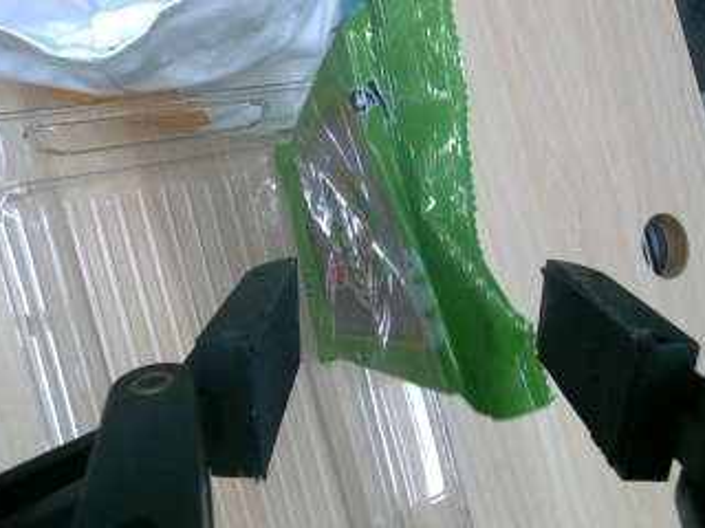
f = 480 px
camera-to-point (250, 168) distance = 255 millimetres
point (688, 146) or the green snack packet @ (375, 251) farther away = Point (688, 146)
point (644, 133) z-depth = 346 millimetres
